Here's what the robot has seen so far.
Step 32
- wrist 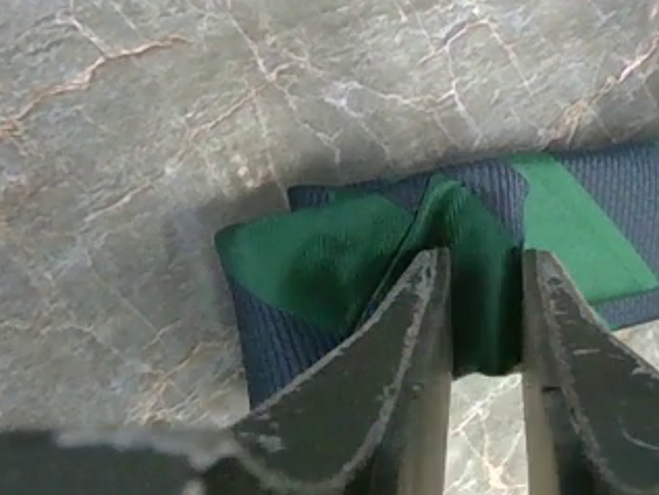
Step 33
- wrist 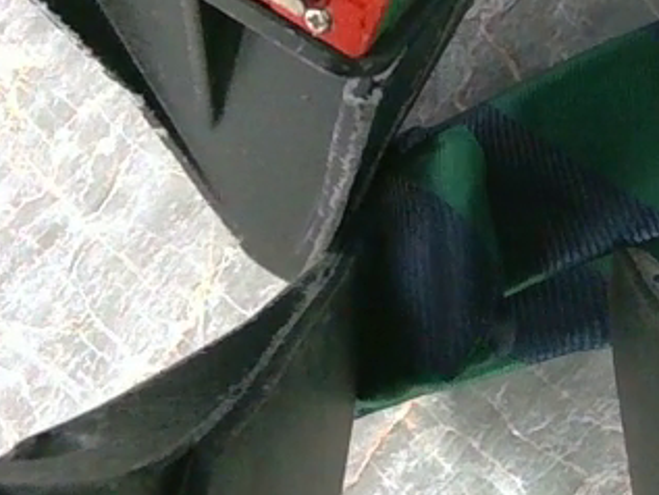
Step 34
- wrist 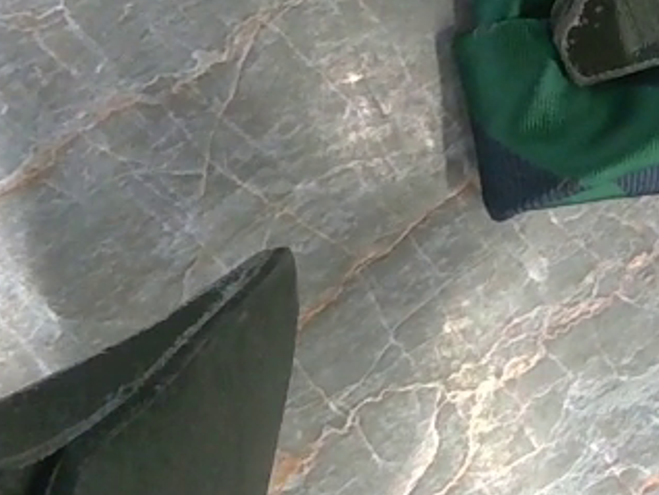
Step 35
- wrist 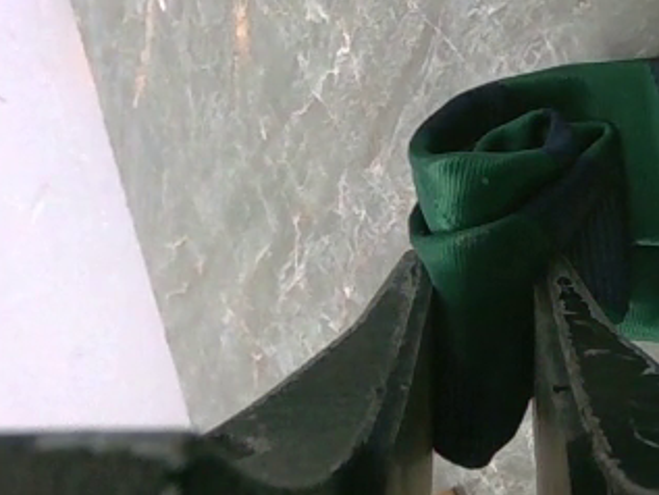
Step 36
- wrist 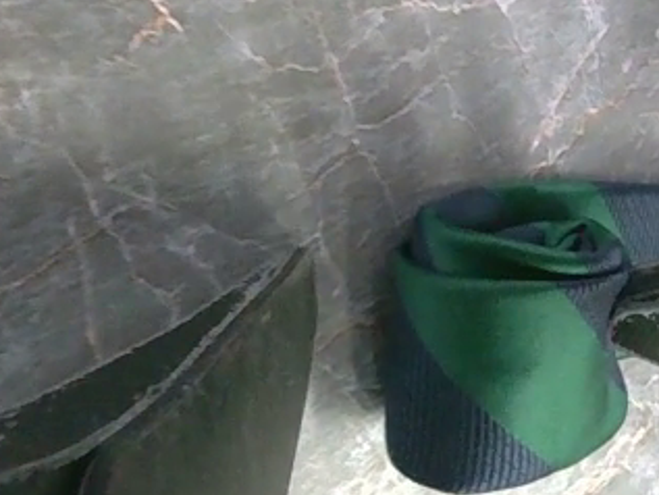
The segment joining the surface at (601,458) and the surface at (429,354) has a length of 94mm.
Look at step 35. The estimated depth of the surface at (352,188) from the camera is 277mm.
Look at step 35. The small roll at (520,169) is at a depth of 127mm.
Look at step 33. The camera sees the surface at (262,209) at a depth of 142mm.
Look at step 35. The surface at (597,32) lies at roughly 160mm from the camera.
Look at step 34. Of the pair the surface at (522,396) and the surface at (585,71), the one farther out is the surface at (522,396).
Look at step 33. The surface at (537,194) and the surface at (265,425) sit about 69mm from each other.
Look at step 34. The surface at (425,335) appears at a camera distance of 182mm.
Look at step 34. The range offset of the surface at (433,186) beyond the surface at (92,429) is 90mm.
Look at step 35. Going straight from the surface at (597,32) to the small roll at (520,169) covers 49mm.
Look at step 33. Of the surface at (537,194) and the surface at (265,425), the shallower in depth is the surface at (265,425).
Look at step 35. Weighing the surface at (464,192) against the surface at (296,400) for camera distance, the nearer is the surface at (296,400).
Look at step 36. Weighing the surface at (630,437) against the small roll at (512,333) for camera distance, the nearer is the small roll at (512,333).
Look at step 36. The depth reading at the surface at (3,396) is 133mm.
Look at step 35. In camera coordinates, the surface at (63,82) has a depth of 666mm.
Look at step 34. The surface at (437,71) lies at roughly 173mm from the camera.
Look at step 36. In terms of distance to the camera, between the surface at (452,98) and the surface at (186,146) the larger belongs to the surface at (452,98).
